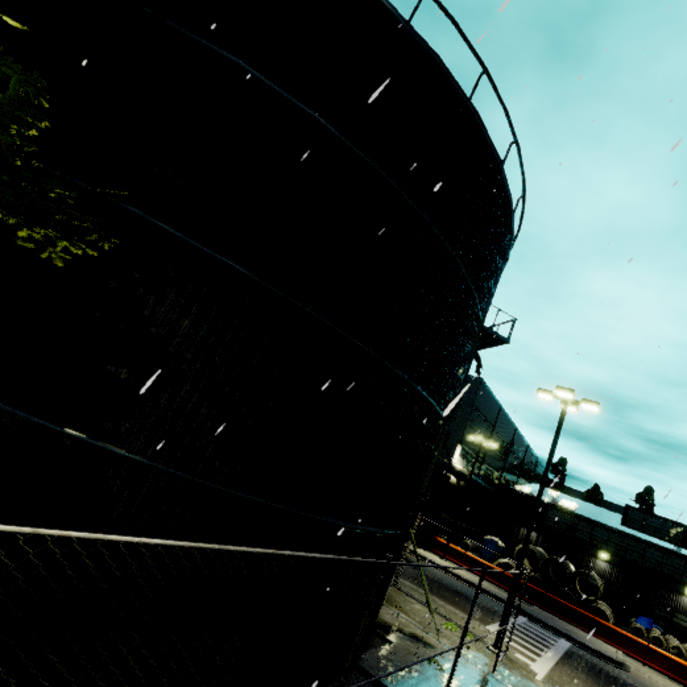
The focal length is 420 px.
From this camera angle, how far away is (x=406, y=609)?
1559 cm

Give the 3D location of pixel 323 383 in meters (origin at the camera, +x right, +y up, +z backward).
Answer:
(-0.31, -0.70, -7.47)

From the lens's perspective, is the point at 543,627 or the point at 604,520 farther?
the point at 604,520

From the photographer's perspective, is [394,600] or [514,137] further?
[394,600]

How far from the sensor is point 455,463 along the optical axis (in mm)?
34381

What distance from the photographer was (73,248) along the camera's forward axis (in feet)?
14.1

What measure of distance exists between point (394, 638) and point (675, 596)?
3312 centimetres

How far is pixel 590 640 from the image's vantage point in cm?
2464

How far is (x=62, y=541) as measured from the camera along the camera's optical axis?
5667mm

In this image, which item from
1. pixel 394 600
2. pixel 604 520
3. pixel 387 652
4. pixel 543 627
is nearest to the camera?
pixel 387 652

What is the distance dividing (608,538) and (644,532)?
13.6 ft

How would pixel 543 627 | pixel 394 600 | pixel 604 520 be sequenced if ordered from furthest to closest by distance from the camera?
pixel 604 520 → pixel 543 627 → pixel 394 600

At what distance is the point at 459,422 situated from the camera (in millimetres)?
36366

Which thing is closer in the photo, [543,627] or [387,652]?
[387,652]

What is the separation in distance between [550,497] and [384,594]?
37424mm

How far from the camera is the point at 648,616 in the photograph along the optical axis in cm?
3158

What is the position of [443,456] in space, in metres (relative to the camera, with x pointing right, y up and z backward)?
(8.75, -9.74, -35.80)

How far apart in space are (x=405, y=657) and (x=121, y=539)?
36.2ft

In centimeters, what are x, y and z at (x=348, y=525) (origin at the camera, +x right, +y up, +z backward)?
(14, -350, -814)

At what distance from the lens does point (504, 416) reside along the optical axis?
4485 centimetres

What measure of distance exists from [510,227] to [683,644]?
1446 inches

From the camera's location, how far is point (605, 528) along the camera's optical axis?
116 feet

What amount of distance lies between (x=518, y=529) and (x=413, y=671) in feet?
110
